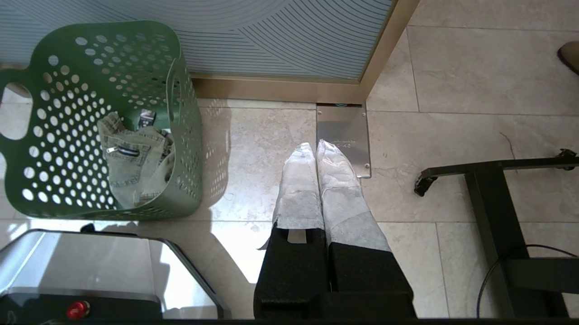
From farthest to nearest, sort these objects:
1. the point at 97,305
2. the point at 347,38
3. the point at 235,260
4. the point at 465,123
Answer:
the point at 465,123
the point at 235,260
the point at 347,38
the point at 97,305

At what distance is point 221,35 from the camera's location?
627mm

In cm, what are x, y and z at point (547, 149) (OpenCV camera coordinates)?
(84.3, -4.0, 93.4)

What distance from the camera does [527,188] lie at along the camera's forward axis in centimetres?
83.7

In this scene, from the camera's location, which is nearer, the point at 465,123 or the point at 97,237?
the point at 97,237

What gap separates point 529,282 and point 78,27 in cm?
108.5

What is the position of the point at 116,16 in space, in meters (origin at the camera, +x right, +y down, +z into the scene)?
(-0.351, -0.297, 0.586)

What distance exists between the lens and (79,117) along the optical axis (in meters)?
0.659

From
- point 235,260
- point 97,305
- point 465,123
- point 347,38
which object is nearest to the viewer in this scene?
point 97,305

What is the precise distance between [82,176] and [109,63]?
269mm

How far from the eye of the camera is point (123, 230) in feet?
2.487

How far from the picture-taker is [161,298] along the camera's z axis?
0.480m

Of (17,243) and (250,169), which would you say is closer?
(17,243)

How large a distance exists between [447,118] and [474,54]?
0.289 meters

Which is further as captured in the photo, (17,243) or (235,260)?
(235,260)

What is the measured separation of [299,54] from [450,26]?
2.395 ft

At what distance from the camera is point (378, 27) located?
594 mm

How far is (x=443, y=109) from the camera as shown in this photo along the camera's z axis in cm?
95.6

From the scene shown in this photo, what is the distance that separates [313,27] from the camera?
59.3 cm

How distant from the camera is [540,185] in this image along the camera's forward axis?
2.765 feet

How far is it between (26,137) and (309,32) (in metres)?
0.573

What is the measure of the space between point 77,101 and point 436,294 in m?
1.014

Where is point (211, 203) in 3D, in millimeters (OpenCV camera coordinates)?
(-217, 116, 804)
